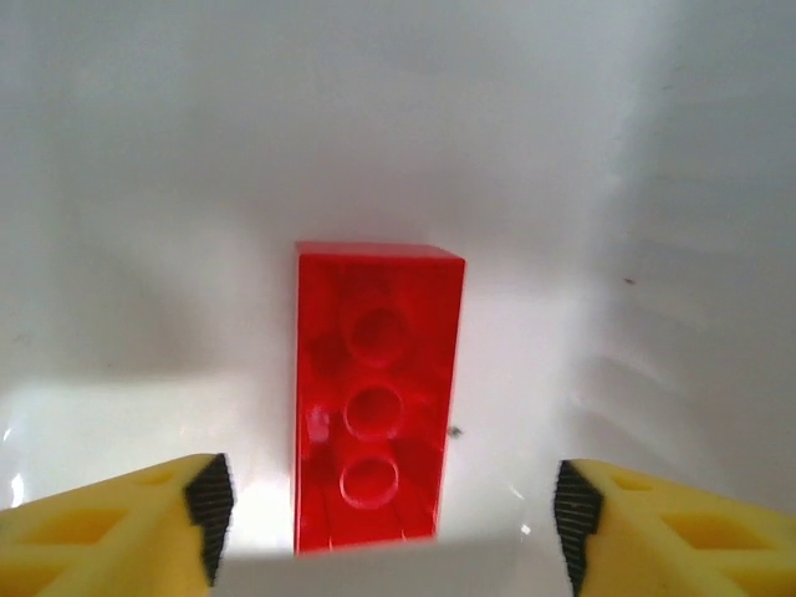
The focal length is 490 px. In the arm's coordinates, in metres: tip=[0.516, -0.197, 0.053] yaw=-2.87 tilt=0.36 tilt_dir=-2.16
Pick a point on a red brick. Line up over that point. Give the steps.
Red brick: pixel (376, 397)
Spot straight below the gripper: (383, 459)
Gap right in the picture ≈ -0.001 m
Gap up in the picture ≈ 0.014 m
Picture right, in the arm's axes = (cos(yaw), sin(yaw)) = (cos(-2.87), sin(-2.87)) = (-0.963, -0.268)
Picture up, in the arm's axes = (-sin(yaw), cos(yaw)) = (0.268, -0.963)
Move = gap right × picture right + gap up × picture up = -0.001 × (-0.963, -0.268) + 0.014 × (0.268, -0.963) = (0.005, -0.013) m
Goal = tip + move = (0.516, -0.197) + (0.005, -0.013) = (0.521, -0.210) m
Length of the move = √(0.005² + (-0.013)²) = 0.014 m
Lined up before the move (within 0.02 m)? 0.014 < 0.02, so yes
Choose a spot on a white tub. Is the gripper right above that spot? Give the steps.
White tub: pixel (398, 124)
Spot straight below the gripper: (383, 459)
Gap right in the picture ≈ 0.009 m
Gap up in the picture ≈ 0.068 m
Picture right, in the arm's axes = (cos(yaw), sin(yaw)) = (cos(-2.87), sin(-2.87)) = (-0.963, -0.268)
Picture up, in the arm's axes = (-sin(yaw), cos(yaw)) = (0.268, -0.963)
Move = gap right × picture right + gap up × picture up = 0.009 × (-0.963, -0.268) + 0.068 × (0.268, -0.963) = (0.010, -0.068) m
Goal = tip + move = (0.516, -0.197) + (0.010, -0.068) = (0.526, -0.265) m
Length of the move = √(0.010² + (-0.068)²) = 0.069 m
Lined up (within 0.02 m)? 0.069 ≥ 0.02, so no
